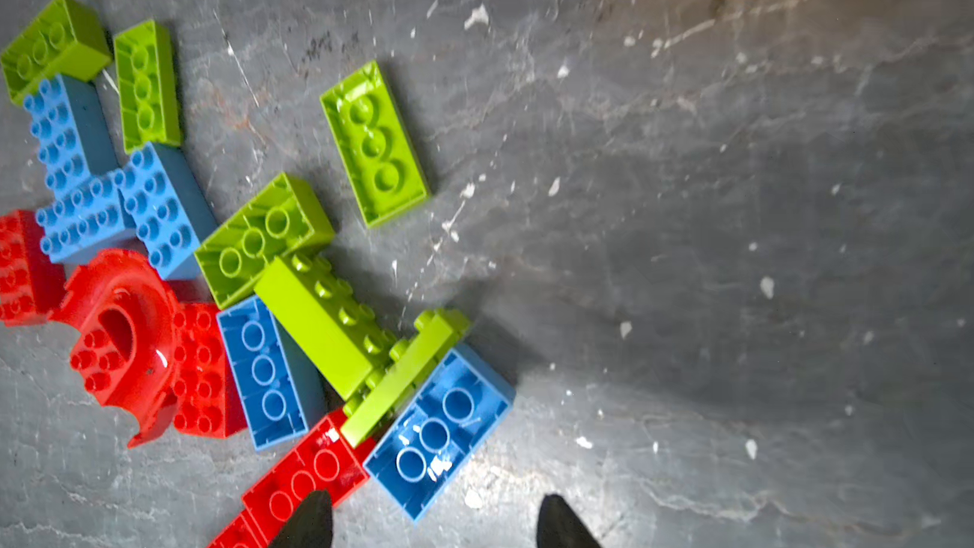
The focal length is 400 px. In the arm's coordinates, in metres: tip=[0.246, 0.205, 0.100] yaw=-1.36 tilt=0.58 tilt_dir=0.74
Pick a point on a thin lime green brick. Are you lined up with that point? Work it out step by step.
Thin lime green brick: pixel (409, 374)
Where the gripper would land: (488, 420)
Error right in the picture: about -0.028 m
Error up in the picture: about 0.018 m
Picture right, in the arm's axes = (cos(yaw), sin(yaw)) = (cos(-1.36), sin(-1.36)) = (0.209, -0.978)
Picture up, in the arm's axes = (-sin(yaw), cos(yaw)) = (0.978, 0.209)
Move = error right * picture right + error up * picture up = -0.028 * (0.209, -0.978) + 0.018 * (0.978, 0.209) = (0.012, 0.031) m
New position = tip + move = (0.246, 0.205) + (0.012, 0.031) = (0.258, 0.236) m
Distance to move = sqrt(0.012^2 + 0.031^2) = 0.033 m
Lined up (within 0.02 m)? 0.033 >= 0.02, so no
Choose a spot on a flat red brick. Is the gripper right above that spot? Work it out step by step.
Flat red brick: pixel (307, 476)
Where the gripper would land: (488, 420)
Error right in the picture: about -0.083 m
Error up in the picture: about -0.030 m
Picture right, in the arm's axes = (cos(yaw), sin(yaw)) = (cos(-1.36), sin(-1.36)) = (0.209, -0.978)
Picture up, in the arm's axes = (-sin(yaw), cos(yaw)) = (0.978, 0.209)
Move = error right * picture right + error up * picture up = -0.083 * (0.209, -0.978) + (-0.030) * (0.978, 0.209) = (-0.047, 0.075) m
New position = tip + move = (0.246, 0.205) + (-0.047, 0.075) = (0.199, 0.280) m
Distance to move = sqrt((-0.047)^2 + 0.075^2) = 0.089 m
Lined up (within 0.02 m)? 0.089 >= 0.02, so no
